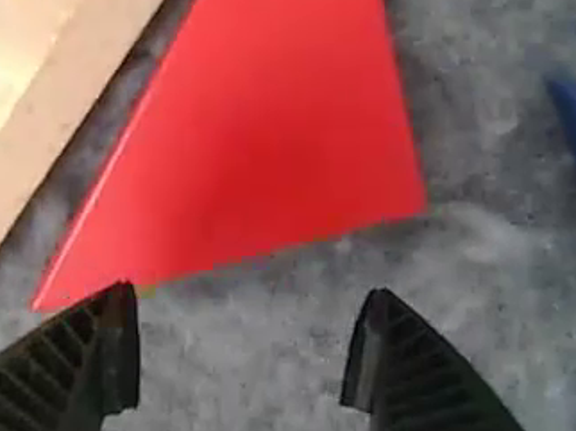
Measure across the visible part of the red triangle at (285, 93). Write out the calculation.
True size ≈ 4.6 cm
Endpoints: (175, 34), (419, 165)
Size in pixels = √((419 − 175)² + (165 − 34)²) = 277 px
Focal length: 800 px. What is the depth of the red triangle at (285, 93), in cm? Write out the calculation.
Depth = focal length × true size ÷ size in pixels = 800 × 4.6 ÷ 277 = 13.3 cm
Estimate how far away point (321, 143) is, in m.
0.132
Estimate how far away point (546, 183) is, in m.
0.141
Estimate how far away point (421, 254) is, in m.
0.145
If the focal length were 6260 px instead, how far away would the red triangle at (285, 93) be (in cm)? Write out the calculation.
Depth = focal length × true size ÷ size in pixels = 6260 × 4.6 ÷ 277 = 104.0 cm
